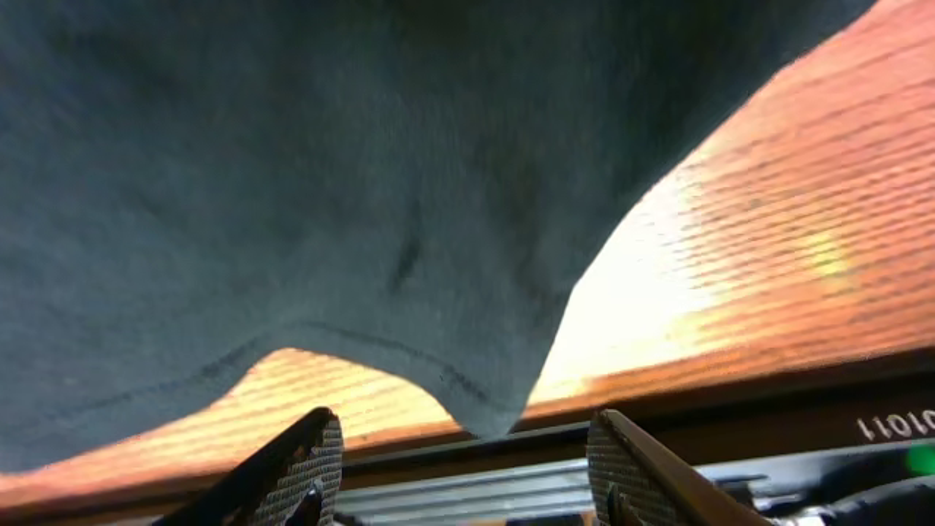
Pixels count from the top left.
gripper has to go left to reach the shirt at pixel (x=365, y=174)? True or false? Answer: true
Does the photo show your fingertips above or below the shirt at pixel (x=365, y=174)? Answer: below
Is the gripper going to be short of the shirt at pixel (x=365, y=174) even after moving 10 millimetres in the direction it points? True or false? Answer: true
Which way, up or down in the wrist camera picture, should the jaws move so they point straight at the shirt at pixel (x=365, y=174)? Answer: up
